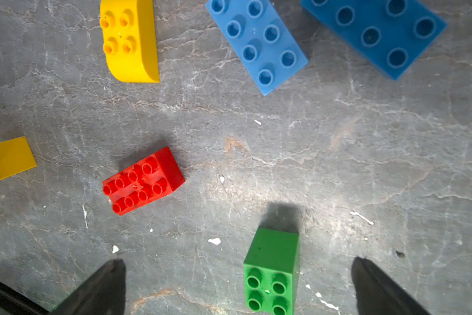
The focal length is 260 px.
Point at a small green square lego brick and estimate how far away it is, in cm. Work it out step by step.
Location: (271, 260)
Endpoints: (243, 270), (297, 276)
Span in pixels = √((297 − 243)² + (276 − 270)²) = 54 px
Actual span ≈ 3.4 cm
Depth = focal length × actual span / span in pixels = 260 × 3.4 / 54 = 16.4 cm
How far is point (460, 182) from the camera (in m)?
0.148
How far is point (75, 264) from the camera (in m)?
0.286
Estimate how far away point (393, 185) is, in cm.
16.1
